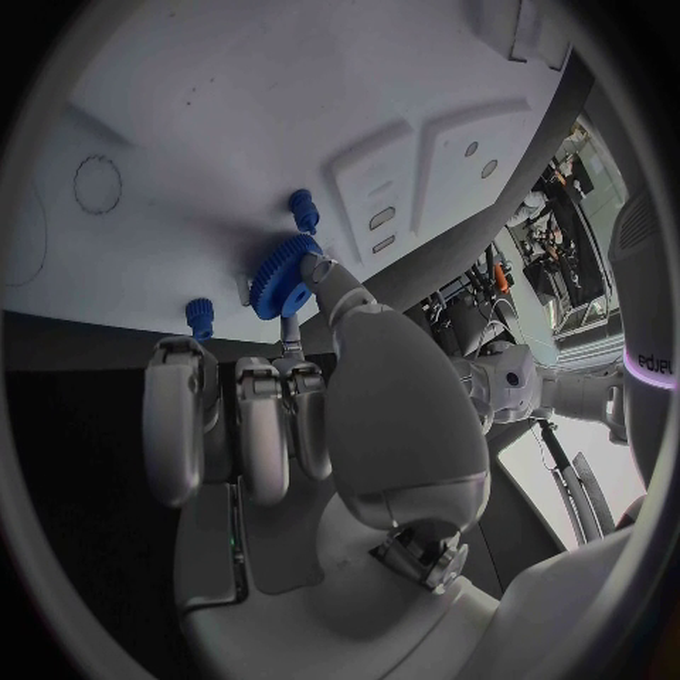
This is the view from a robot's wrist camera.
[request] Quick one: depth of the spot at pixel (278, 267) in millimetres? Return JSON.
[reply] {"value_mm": 112}
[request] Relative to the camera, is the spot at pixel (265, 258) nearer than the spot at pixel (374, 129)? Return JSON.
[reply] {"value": false}
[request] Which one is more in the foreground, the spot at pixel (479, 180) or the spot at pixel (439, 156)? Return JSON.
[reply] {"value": "spot at pixel (439, 156)"}
